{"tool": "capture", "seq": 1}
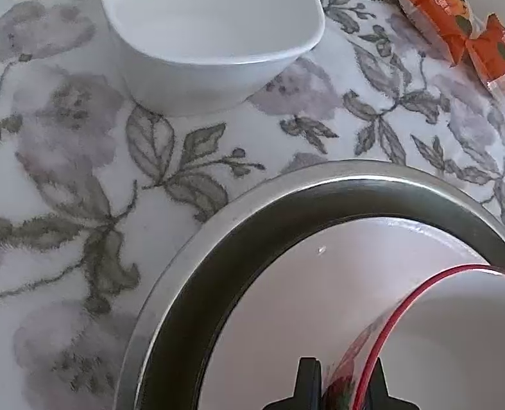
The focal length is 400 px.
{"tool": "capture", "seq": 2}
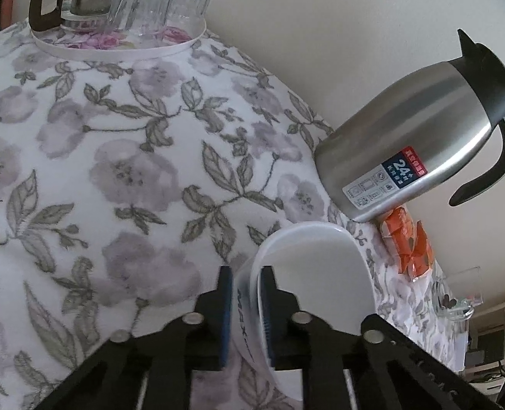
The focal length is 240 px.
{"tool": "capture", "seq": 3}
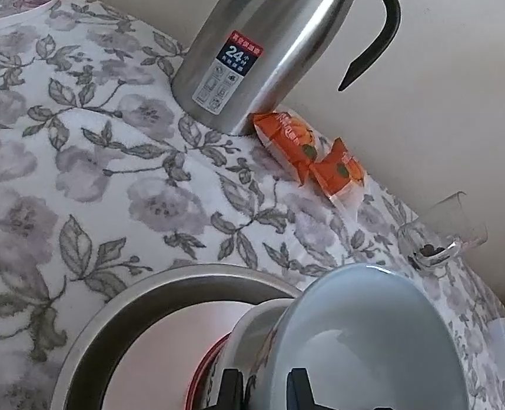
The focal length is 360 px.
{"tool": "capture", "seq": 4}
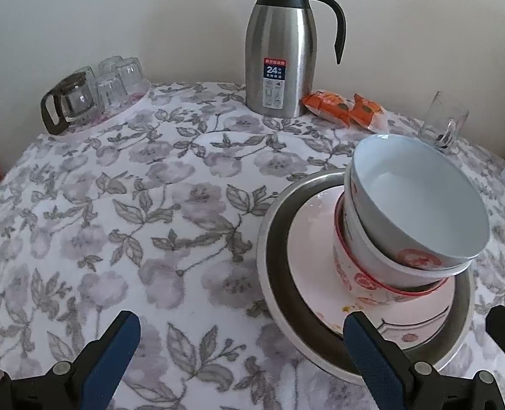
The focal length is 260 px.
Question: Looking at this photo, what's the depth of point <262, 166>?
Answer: Approx. 14.7 inches

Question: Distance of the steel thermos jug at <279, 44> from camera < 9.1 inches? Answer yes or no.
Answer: No

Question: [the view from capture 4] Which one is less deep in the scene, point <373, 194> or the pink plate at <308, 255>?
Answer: Point <373, 194>

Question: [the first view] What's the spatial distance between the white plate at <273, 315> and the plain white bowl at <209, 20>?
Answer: Approx. 7.6 inches

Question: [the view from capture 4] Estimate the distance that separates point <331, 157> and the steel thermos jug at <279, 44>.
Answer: Approx. 8.1 inches

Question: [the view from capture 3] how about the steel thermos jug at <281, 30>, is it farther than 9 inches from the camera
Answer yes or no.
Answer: Yes

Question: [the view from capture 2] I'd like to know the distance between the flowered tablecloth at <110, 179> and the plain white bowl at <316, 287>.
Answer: Approx. 6.9 inches

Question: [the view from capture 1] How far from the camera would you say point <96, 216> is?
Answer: Approx. 7.0 inches

